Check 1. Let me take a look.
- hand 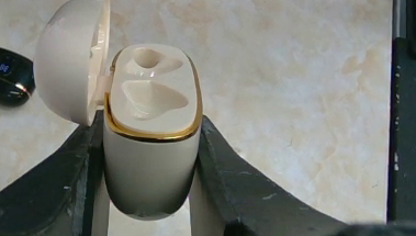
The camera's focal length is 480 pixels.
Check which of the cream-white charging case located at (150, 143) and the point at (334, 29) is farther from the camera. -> The point at (334, 29).
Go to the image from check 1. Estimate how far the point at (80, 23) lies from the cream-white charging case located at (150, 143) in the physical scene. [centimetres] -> 3.9 cm.
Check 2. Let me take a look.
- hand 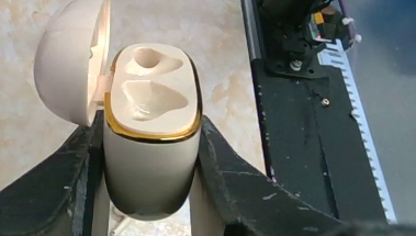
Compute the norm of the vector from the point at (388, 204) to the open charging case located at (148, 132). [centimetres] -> 45.9 cm.
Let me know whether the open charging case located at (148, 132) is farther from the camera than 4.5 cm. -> Yes.
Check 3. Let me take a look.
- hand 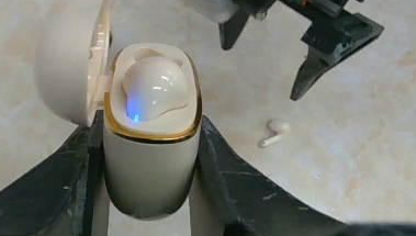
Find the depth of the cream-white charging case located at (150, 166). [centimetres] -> 10.2 cm.
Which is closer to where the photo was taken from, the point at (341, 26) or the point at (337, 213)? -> The point at (341, 26).
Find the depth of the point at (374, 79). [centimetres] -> 49.0 cm.
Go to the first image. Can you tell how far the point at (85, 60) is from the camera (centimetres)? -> 11.3 cm.
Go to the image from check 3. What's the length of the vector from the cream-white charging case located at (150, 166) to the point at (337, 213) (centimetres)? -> 35.0 cm.
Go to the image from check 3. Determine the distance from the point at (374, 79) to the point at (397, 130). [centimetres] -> 5.5 cm.
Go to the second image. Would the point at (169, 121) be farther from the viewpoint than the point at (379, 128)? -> No.
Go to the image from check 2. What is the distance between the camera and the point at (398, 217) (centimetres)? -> 51.0 cm.
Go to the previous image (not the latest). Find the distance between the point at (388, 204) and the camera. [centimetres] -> 51.2 cm.
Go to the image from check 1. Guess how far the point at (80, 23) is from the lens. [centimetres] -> 11.6 cm.
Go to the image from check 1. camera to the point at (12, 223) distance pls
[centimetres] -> 6.8 cm.
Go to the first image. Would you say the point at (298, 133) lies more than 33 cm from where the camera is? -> Yes.
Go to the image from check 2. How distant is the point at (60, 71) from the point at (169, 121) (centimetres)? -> 2.9 cm.
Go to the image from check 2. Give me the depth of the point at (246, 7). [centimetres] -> 60.4 cm.
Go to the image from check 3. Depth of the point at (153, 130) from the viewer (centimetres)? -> 10.0 cm.
